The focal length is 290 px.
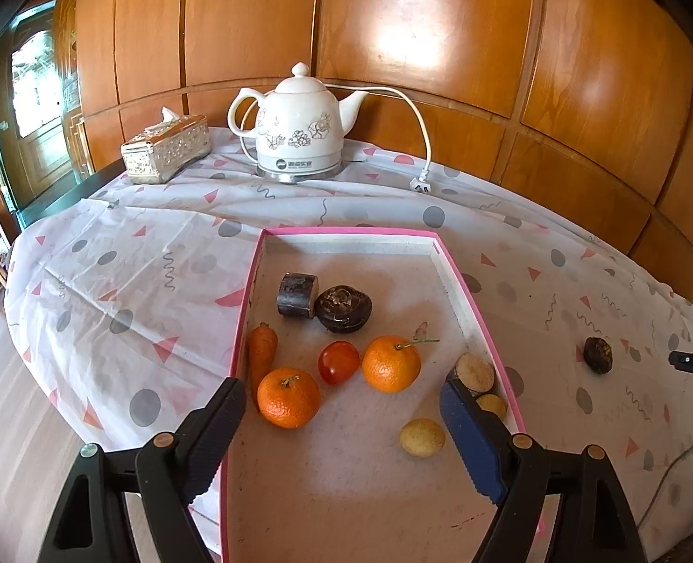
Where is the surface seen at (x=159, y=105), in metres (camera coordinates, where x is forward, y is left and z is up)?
(0.587, 0.536, 0.529)

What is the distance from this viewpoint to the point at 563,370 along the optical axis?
224 millimetres

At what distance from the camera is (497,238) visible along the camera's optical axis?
374 mm

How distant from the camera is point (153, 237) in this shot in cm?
32.1

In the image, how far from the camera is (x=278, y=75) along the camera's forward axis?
1.589 feet

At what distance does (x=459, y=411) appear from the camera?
0.289 ft

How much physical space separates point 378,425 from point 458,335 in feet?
0.364

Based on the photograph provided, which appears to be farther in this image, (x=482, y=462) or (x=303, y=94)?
(x=303, y=94)

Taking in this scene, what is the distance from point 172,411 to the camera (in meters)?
0.166

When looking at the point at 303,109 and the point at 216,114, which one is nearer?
the point at 303,109

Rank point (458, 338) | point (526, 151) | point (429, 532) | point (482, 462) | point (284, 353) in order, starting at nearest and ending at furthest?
point (482, 462)
point (429, 532)
point (284, 353)
point (458, 338)
point (526, 151)

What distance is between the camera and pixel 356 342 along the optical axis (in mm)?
226

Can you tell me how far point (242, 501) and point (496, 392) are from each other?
190 millimetres

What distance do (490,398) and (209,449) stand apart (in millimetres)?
176

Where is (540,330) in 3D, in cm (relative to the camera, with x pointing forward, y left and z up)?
(26.2, -21.5, -5.0)

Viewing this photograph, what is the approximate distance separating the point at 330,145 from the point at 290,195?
0.382 feet

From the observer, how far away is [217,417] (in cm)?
7.9

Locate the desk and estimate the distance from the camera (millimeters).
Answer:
(111, 266), 276 millimeters
